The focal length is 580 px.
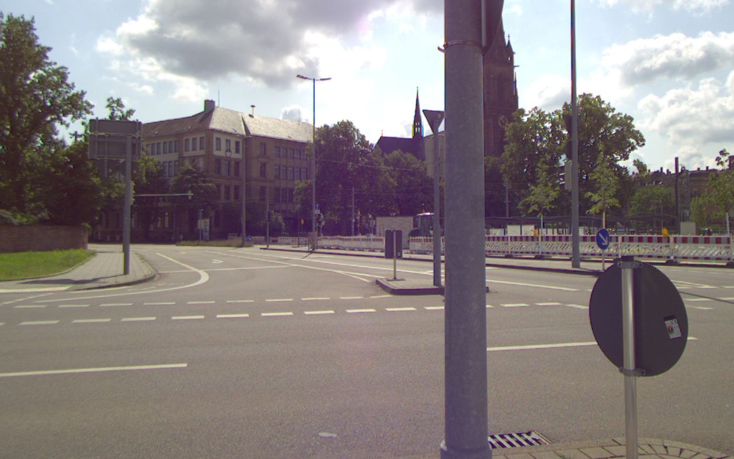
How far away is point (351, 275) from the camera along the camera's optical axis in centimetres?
1647

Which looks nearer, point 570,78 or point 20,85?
point 570,78

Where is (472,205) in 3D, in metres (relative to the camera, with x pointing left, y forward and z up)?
(-0.50, 2.72, 0.11)

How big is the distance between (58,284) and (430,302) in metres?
10.4

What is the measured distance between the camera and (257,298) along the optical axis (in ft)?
35.5

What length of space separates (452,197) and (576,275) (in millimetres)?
13060

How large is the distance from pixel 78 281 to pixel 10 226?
37161 millimetres

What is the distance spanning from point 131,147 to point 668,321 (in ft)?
59.0

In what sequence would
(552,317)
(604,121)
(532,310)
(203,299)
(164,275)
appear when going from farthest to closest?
(604,121)
(164,275)
(203,299)
(532,310)
(552,317)

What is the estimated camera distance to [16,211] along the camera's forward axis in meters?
47.7

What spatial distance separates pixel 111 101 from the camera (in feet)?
202

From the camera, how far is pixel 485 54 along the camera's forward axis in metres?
2.80

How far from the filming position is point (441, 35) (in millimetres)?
2721

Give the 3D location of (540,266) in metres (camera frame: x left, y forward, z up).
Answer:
(-5.37, 17.89, -1.10)

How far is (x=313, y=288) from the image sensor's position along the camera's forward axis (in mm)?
13151

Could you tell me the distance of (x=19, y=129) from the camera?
57304 mm

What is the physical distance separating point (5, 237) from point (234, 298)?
4345cm

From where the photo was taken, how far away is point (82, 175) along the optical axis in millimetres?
56158

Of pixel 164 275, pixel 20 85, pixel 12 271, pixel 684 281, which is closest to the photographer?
pixel 684 281

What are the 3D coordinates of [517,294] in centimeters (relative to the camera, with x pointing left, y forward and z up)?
(-285, 1099, -117)

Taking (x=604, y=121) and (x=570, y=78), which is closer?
(x=570, y=78)

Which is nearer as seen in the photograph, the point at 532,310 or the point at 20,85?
the point at 532,310

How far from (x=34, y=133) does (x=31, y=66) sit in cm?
1200
